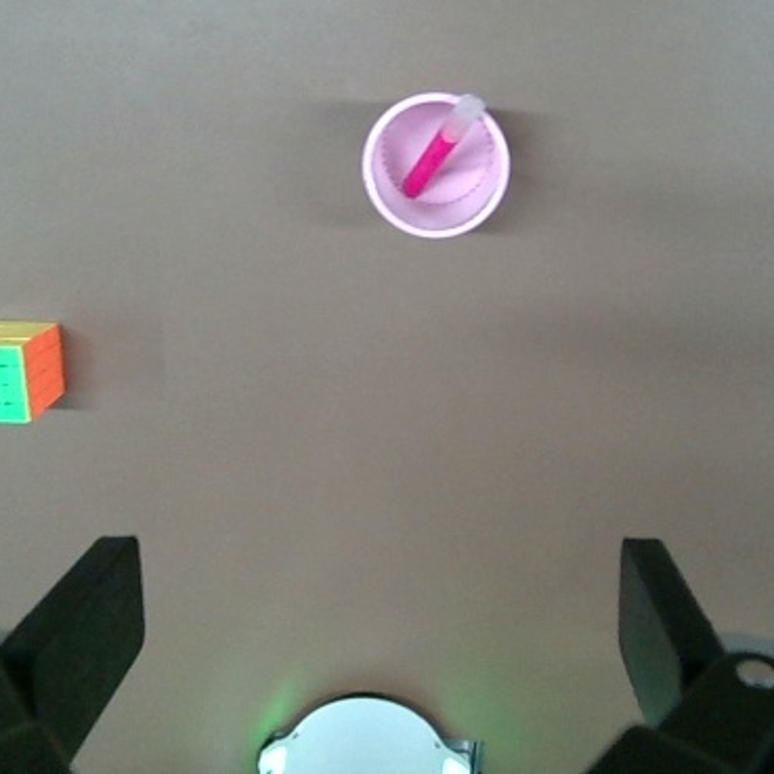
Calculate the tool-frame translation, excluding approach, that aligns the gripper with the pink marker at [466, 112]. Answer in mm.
Go 30 mm to the right and 134 mm up.

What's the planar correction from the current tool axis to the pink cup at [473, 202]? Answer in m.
To line the gripper up with the pink cup at [473, 202] in its own frame, it should move 0.04 m to the right and 0.08 m up.

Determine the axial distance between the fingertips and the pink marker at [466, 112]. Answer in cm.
34 cm or so.

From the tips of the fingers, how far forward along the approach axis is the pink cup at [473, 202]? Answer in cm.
41 cm or so.

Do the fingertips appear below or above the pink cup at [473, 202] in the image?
The fingertips appear below the pink cup at [473, 202] in the image.

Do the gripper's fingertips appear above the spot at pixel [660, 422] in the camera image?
No.

